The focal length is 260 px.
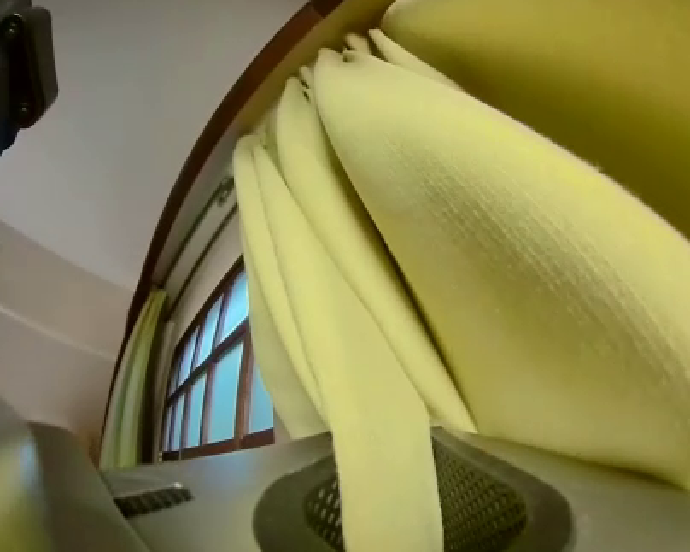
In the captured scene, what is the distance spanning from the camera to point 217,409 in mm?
539

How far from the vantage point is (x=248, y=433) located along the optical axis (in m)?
0.383

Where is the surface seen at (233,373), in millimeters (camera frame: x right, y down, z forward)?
(-241, 198, 531)

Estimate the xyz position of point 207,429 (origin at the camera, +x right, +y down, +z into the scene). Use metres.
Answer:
(-0.345, 0.351, 0.559)

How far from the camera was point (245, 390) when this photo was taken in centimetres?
44.5

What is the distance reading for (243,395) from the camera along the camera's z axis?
1.448 feet

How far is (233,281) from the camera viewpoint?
832 millimetres

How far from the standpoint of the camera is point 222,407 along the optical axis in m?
0.516

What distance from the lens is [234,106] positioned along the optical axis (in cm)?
76.9

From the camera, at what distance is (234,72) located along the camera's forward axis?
73.0 centimetres

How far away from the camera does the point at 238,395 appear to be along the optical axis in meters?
0.463
